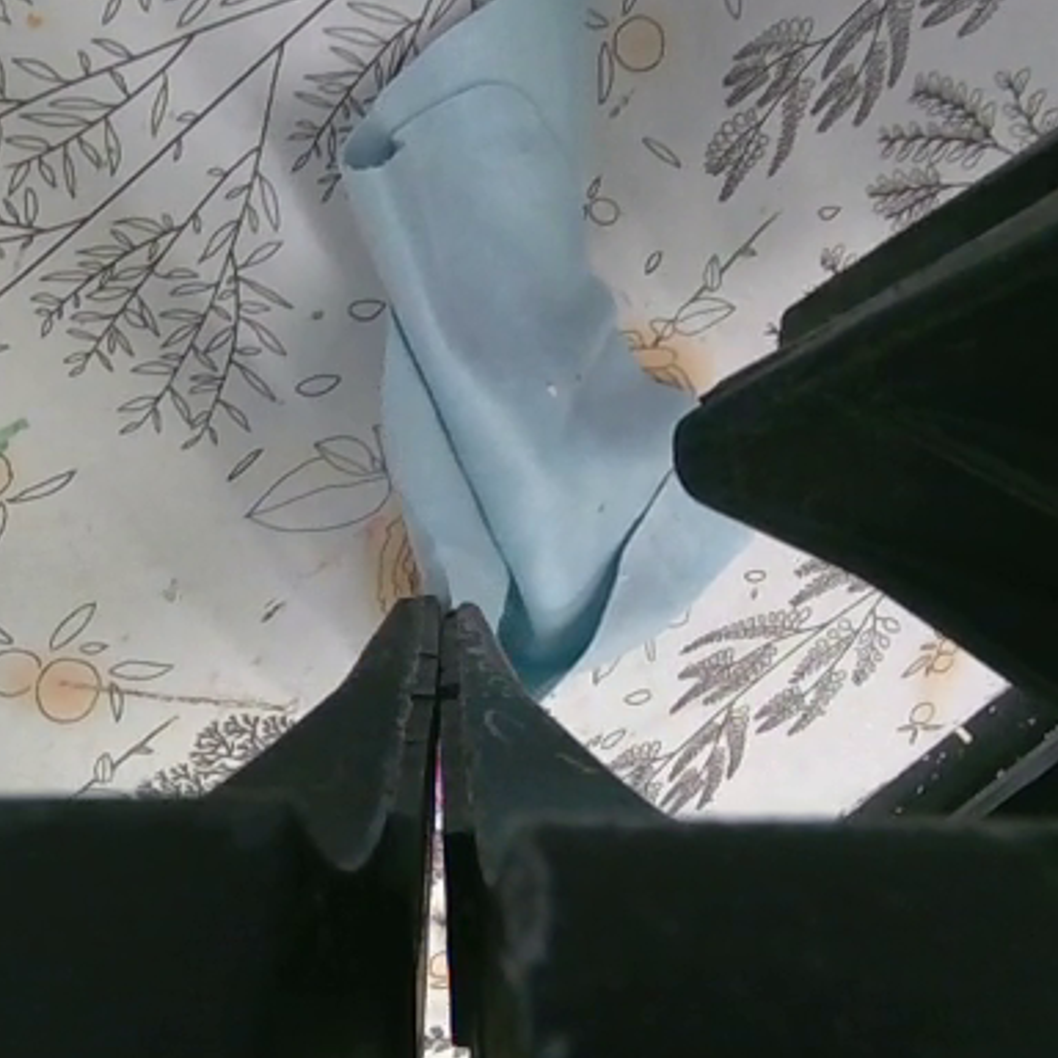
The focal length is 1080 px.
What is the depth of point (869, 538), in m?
0.13
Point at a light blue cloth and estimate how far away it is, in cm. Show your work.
Location: (530, 433)
Opposite edges: (439, 40), (611, 656)
Size in pixels = sqrt((611 - 439)^2 + (656 - 40)^2) = 640 px
Actual size ≈ 11.1 cm
Distance = focal length * actual size / size in pixels = 1080 * 11.1 / 640 = 18.7 cm
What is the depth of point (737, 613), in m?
0.22
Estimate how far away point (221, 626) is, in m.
0.20
